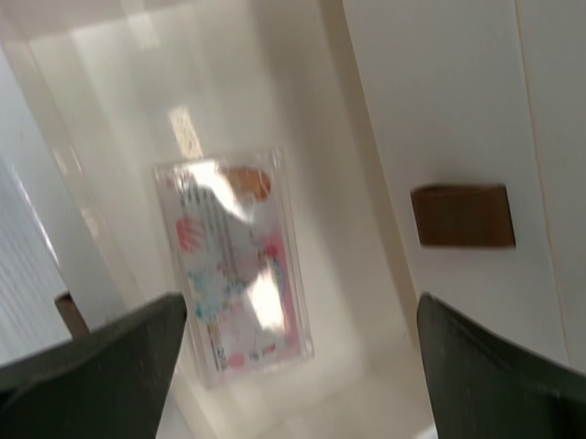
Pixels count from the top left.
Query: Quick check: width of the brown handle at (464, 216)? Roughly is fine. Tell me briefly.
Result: roughly 2 cm
